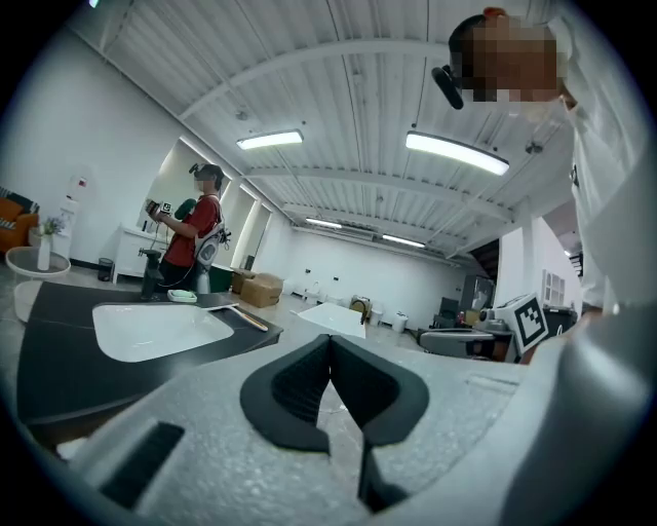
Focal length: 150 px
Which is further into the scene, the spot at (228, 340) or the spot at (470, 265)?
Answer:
spot at (470, 265)
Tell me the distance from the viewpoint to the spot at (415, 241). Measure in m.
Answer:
3.92
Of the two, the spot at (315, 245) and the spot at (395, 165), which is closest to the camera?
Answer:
spot at (395, 165)
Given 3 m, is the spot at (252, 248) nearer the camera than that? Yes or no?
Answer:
no
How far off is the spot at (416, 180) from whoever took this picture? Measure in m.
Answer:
2.24
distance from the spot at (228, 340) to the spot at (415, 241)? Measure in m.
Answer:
4.48
